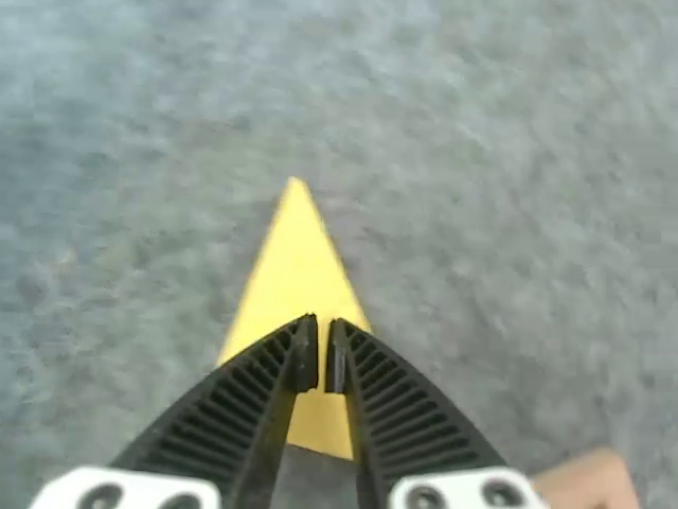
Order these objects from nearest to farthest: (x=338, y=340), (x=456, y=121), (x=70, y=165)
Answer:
1. (x=338, y=340)
2. (x=70, y=165)
3. (x=456, y=121)

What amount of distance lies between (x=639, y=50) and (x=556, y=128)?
0.051m

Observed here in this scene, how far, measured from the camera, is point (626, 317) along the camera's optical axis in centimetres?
17.7

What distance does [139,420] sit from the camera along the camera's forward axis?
145 millimetres

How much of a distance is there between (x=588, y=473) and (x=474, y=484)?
10.3cm

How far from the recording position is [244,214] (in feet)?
0.521

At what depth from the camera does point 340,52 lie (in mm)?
169

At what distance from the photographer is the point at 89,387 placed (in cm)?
14.3

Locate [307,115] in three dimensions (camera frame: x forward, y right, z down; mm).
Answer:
(164, -9, -46)

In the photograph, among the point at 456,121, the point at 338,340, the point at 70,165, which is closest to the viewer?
the point at 338,340

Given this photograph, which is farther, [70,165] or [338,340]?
[70,165]

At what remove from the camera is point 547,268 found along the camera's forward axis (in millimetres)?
173

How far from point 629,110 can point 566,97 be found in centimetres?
2.7

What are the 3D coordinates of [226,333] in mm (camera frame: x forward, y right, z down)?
(155, -35, 27)

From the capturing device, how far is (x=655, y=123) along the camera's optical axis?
0.612ft

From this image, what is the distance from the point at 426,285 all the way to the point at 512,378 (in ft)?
0.146

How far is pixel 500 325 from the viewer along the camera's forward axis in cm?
17.0

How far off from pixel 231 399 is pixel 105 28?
5.00 inches

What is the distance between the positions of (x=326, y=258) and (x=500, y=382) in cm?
7.6

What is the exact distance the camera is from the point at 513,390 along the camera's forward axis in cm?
16.9

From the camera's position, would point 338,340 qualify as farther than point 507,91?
No

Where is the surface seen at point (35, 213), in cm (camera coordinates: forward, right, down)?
(14.8, -9.1, -1.1)
